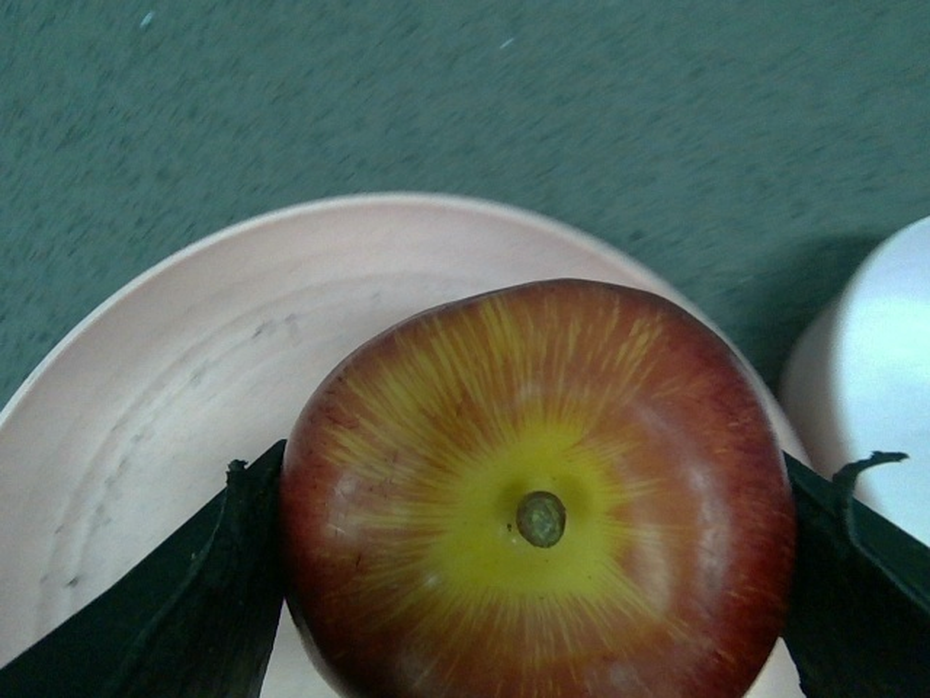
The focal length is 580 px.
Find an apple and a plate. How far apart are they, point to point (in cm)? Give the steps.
Apple: at (538, 502), depth ≈ 7.0 cm
Plate: at (195, 370), depth ≈ 16.5 cm
Difference in the image plane ≈ 8.7 cm
Depth difference = 16.5 − 7.0 = 9.5 cm
Total distance = √(difference in the image plane² + depth difference²) = √(8.7² + 9.5²) = 12.9 cm
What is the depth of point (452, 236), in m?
0.170
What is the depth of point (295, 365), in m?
0.171
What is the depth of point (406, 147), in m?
0.208
